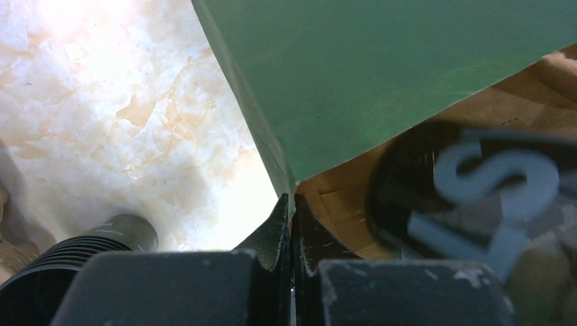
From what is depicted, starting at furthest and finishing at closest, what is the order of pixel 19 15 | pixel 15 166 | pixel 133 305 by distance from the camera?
pixel 15 166 > pixel 19 15 > pixel 133 305

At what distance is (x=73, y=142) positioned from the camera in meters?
0.31

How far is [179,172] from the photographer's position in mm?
331

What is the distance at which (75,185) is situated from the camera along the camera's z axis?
12.34 inches

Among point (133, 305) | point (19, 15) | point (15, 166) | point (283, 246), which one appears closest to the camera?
point (133, 305)

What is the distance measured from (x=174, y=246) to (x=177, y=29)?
9.56 inches

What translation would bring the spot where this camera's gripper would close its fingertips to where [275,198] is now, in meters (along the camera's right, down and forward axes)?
(-0.021, 0.024, 0.207)

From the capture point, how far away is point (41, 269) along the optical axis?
0.628ft

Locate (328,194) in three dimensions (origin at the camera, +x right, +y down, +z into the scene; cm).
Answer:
(2.3, 2.1, 19.7)

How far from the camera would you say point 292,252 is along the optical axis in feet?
0.28

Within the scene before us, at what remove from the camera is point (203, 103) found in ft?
1.06

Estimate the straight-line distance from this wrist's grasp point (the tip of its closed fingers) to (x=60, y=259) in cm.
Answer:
17.7

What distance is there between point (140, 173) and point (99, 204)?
0.06 meters

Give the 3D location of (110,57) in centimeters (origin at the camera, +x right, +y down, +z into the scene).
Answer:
(-18.7, -10.8, 29.8)

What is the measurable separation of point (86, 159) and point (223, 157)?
14.3 centimetres

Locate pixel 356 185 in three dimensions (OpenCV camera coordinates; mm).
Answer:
(43, 15, 201)

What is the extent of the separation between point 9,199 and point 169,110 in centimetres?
18.9

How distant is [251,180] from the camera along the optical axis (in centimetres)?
34.8

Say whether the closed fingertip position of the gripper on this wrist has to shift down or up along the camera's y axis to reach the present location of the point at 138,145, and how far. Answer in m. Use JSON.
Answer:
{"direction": "up", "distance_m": 0.039}

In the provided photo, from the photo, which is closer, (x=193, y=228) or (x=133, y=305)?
(x=133, y=305)

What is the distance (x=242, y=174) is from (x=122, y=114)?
0.466 feet

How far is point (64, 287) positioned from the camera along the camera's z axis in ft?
0.85

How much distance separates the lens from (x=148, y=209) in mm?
332

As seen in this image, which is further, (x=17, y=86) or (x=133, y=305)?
(x=17, y=86)

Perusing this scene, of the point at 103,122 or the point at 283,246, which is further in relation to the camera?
the point at 103,122

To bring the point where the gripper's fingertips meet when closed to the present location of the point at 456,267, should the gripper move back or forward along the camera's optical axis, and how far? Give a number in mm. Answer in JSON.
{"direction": "back", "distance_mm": 117}

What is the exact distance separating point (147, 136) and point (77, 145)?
7.1cm
